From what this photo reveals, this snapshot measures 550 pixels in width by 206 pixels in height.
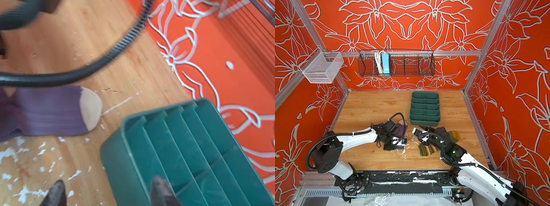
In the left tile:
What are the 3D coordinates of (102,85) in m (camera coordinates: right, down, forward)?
(-0.078, -0.036, 0.416)

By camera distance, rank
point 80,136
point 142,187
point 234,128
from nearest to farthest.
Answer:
point 142,187, point 80,136, point 234,128

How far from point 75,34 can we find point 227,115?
0.47m

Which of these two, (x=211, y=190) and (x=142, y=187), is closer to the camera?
(x=142, y=187)

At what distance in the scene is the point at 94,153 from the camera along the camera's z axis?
334 millimetres

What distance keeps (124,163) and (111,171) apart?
4.3cm

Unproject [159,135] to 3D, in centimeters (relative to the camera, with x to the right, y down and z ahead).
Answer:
(3.6, 5.5, 38.7)

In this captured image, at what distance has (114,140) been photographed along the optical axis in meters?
0.30

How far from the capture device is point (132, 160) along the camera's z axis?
273 mm

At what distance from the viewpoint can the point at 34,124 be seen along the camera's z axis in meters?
0.28

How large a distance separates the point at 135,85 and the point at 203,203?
25.8 cm

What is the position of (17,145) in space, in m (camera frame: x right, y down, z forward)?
(-0.165, 0.054, 0.258)

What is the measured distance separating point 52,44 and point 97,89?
0.13 meters

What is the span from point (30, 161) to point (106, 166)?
0.12 m

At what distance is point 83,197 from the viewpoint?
29.1 cm

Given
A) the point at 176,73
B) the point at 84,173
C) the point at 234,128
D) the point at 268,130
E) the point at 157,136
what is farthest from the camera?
the point at 176,73

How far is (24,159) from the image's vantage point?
0.26 m

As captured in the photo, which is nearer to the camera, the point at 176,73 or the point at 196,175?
the point at 196,175

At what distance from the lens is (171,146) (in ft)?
1.23

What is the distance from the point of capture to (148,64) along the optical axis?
579mm

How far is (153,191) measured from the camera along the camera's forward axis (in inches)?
3.91

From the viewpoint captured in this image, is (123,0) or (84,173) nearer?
(84,173)

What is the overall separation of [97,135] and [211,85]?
0.41 meters
